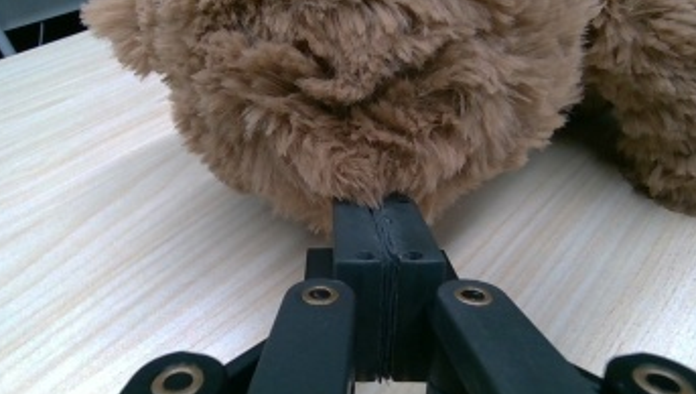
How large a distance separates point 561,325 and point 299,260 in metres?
0.089

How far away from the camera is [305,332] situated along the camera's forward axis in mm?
64

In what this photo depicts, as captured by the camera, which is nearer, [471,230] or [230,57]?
[230,57]

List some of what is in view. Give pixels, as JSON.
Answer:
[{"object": "brown teddy bear", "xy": [380, 74]}]

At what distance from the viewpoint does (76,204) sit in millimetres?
194

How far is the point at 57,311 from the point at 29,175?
0.325 ft

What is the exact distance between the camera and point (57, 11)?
1.654 meters

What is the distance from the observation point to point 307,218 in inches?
4.95

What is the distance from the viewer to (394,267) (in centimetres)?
8.1

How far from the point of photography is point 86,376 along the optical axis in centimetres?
13.2

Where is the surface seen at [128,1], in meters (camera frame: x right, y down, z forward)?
(-0.066, -0.059, 0.130)

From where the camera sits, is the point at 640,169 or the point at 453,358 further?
the point at 640,169

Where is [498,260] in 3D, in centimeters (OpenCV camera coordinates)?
(5.3, 2.3, 15.6)

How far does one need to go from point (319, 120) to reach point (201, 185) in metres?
0.112

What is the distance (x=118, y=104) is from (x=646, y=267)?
27.5cm

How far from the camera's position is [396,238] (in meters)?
0.088

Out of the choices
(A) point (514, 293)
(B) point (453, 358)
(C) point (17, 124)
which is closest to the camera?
(B) point (453, 358)

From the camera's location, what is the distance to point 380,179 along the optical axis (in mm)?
108
